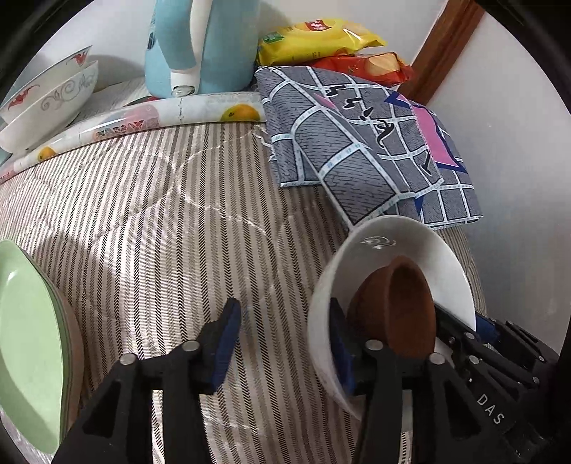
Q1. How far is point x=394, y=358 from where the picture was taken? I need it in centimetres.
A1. around 6.4 cm

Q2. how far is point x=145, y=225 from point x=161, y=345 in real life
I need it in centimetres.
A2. around 8.6 cm

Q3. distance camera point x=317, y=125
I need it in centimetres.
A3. around 13.3 cm

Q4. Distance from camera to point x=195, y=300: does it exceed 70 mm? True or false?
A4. true

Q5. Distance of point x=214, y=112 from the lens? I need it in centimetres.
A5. around 17.7 cm

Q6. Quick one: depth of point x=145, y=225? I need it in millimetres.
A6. around 139 mm

